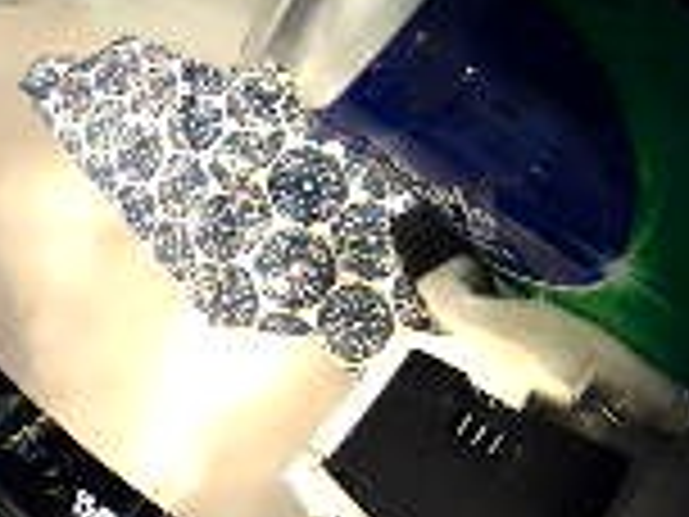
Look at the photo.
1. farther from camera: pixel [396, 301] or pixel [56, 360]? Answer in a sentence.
Comparing pixel [56, 360] and pixel [396, 301], the more distant object is pixel [56, 360].
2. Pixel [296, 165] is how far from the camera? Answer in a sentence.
The camera sees pixel [296, 165] at a depth of 18.0 cm.
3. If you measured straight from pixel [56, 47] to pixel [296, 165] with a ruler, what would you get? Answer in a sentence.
The straight-line distance between pixel [56, 47] and pixel [296, 165] is 30.6 cm.
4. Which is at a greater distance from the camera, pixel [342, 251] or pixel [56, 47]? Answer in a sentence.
Depth comparison of pixel [342, 251] and pixel [56, 47]: the farther is pixel [56, 47].
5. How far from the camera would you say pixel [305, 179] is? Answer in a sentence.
Measured from the camera, pixel [305, 179] is 18.1 cm away.
